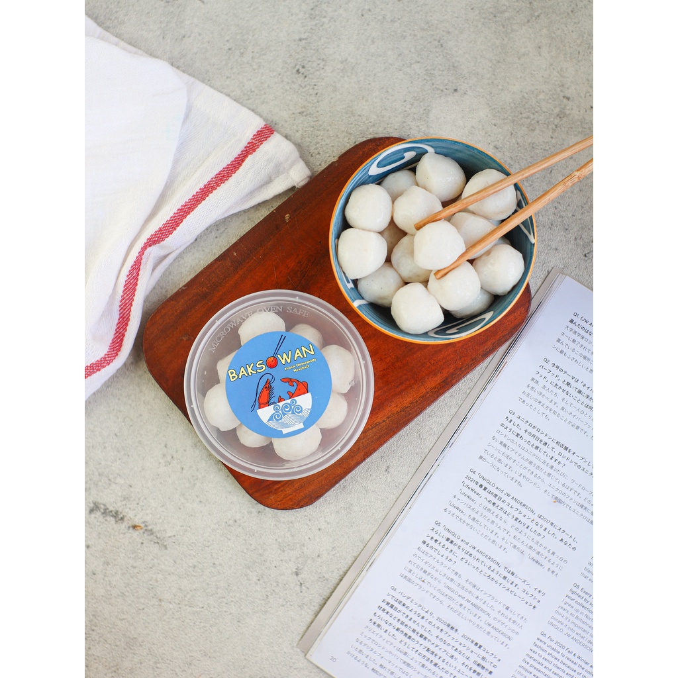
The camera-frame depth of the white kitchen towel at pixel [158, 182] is 53.0 centimetres.
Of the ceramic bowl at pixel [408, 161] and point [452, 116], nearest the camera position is the ceramic bowl at pixel [408, 161].
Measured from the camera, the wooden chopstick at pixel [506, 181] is 43.1 centimetres away.
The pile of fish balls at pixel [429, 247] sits 44.3 centimetres from the camera.
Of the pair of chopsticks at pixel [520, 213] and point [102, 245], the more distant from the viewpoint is point [102, 245].
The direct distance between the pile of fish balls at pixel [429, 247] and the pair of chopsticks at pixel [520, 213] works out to 5.4 centimetres.
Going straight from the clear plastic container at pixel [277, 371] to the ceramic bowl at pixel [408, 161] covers 15.7 centimetres.
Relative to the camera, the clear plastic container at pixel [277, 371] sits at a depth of 49.1 centimetres.
